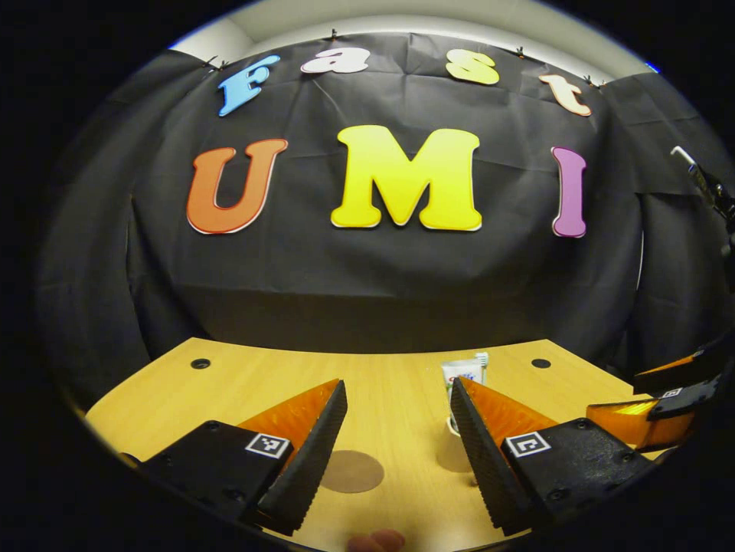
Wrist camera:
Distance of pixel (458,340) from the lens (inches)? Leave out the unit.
21.5
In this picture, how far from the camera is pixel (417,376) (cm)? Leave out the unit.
44.2
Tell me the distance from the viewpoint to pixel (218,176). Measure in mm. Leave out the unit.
527
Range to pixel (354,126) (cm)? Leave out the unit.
50.7
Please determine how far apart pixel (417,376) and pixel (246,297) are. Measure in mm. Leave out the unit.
433
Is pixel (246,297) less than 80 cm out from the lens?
yes
